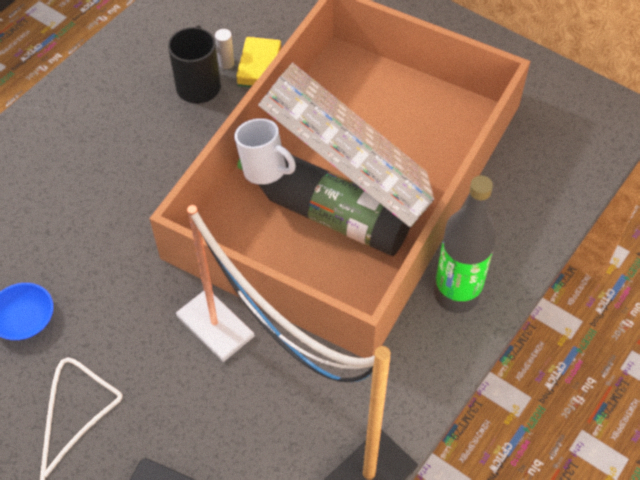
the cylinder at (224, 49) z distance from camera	1.83 metres
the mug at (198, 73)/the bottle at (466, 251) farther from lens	The mug
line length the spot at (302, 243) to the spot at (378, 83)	0.39 metres
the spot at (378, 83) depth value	1.85 metres
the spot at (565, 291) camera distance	2.32 metres
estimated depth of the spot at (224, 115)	1.82 metres
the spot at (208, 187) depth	1.67 metres
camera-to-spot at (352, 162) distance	1.48 metres
